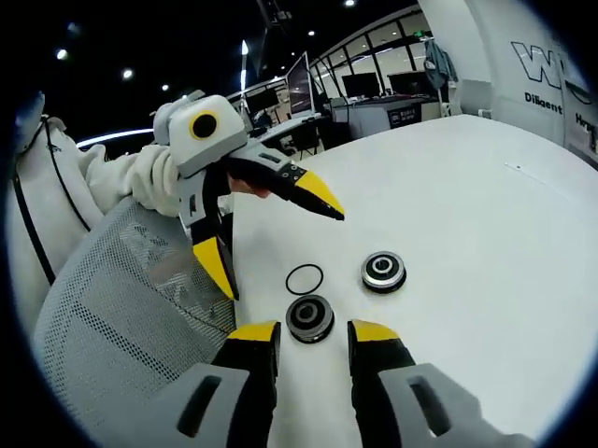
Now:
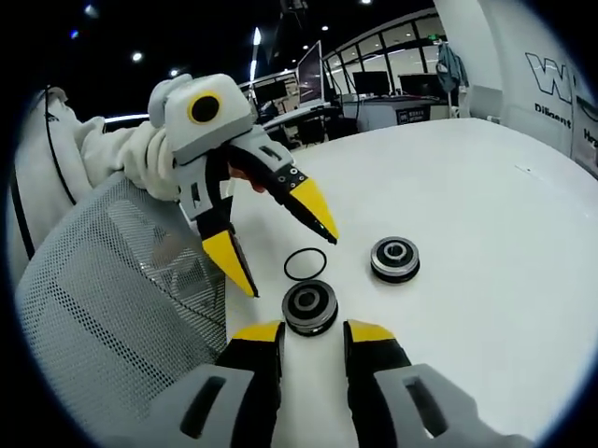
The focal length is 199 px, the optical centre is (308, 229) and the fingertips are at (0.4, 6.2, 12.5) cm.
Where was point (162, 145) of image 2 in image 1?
[166, 164]
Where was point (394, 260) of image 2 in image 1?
[382, 274]
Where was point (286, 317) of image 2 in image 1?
[289, 328]
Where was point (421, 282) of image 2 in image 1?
[409, 290]
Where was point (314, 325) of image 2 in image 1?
[314, 333]
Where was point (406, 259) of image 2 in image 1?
[393, 272]
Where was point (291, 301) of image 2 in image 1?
[293, 314]
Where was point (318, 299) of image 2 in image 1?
[316, 311]
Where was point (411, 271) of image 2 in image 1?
[398, 282]
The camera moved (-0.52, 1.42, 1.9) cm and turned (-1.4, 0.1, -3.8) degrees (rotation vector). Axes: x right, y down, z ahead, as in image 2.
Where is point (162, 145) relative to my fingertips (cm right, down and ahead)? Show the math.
In image 1: (166, 164)
Lens distortion: too large to triangulate
Depth ≈ 18.0 cm
Right of the camera ≈ -18.1 cm
Down from the camera ≈ -10.5 cm
From the fingertips = (right, down, depth) − fingertips = (-18.1, -10.5, 18.0) − (0.4, 6.2, 12.5) = (-18.5, -16.7, 5.5) cm
Is that point where the fingertips would close? no
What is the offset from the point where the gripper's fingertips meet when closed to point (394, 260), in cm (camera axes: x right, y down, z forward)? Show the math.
In image 1: (382, 274)
Lens distortion: too large to triangulate
Depth ≈ 14.5 cm
Right of the camera ≈ 6.9 cm
Down from the camera ≈ 2.5 cm
From the fingertips = (right, down, depth) − fingertips = (6.9, 2.5, 14.5) − (0.4, 6.2, 12.5) = (6.5, -3.7, 2.0) cm
Is that point where the fingertips would close? no
